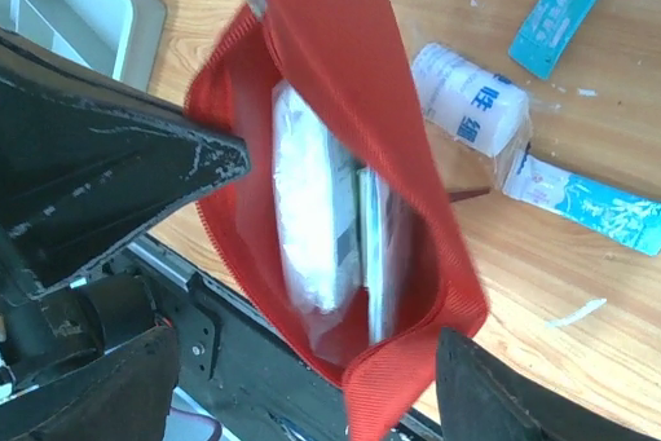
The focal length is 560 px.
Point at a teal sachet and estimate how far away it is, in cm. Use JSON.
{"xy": [594, 203], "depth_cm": 25.3}
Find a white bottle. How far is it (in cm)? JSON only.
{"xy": [470, 101], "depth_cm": 25.1}
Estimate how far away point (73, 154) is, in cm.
15.3
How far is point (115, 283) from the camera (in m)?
0.492
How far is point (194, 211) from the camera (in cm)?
45.1
